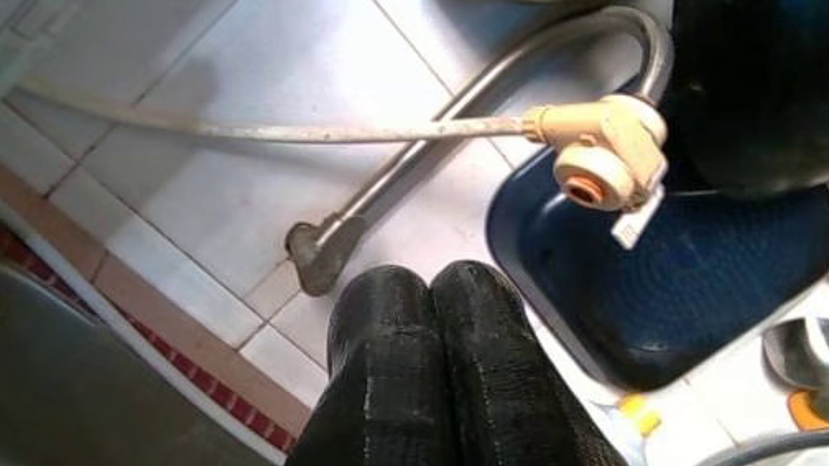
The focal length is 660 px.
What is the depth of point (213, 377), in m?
0.49
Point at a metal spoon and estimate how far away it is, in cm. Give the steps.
Pixel: (813, 351)
Edges: (818, 318), (825, 387)
Apparent size = √((825 − 818)² + (387 − 318)²) = 69 px
Real size ≈ 7.1 cm
Depth = focal length × real size / apparent size = 660 × 7.1 / 69 = 67.9 cm
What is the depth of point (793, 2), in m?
0.35
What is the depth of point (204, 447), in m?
0.48
